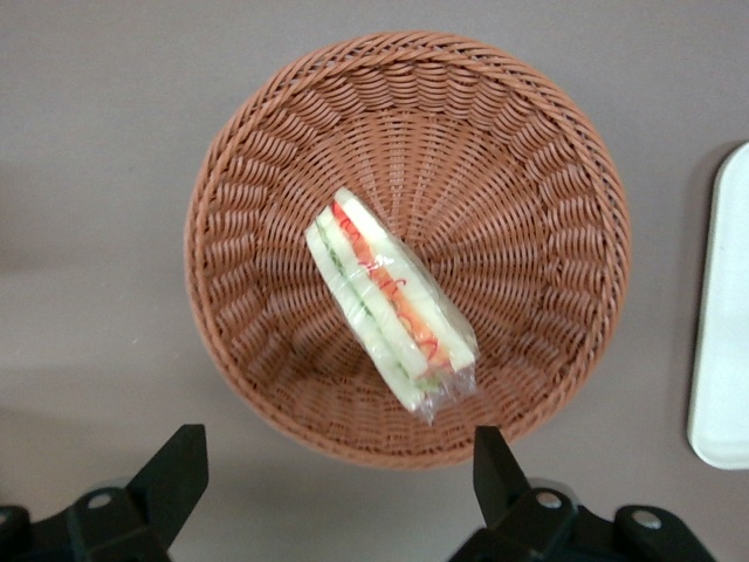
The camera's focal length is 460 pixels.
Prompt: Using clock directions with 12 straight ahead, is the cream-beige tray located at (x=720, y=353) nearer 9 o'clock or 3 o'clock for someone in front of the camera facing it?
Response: 9 o'clock

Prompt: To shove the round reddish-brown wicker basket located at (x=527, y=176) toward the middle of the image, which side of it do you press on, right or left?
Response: Right

